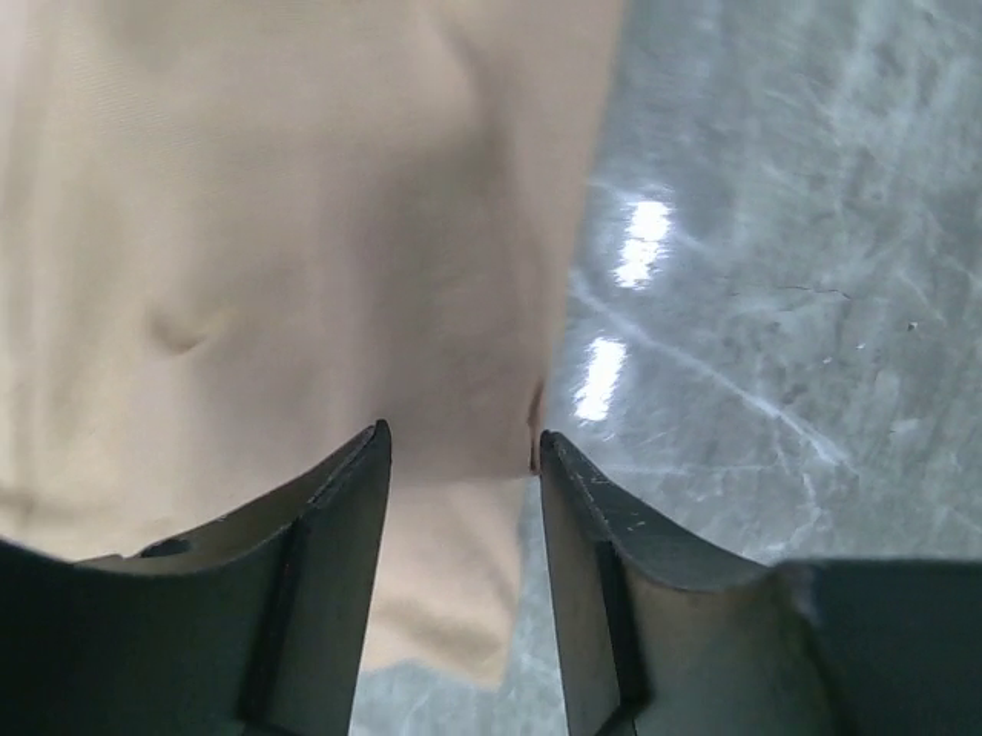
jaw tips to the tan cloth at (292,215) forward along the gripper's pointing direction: 2 inches
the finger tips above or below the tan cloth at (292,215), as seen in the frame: below
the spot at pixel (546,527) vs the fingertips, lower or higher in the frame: lower
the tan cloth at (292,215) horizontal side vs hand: left
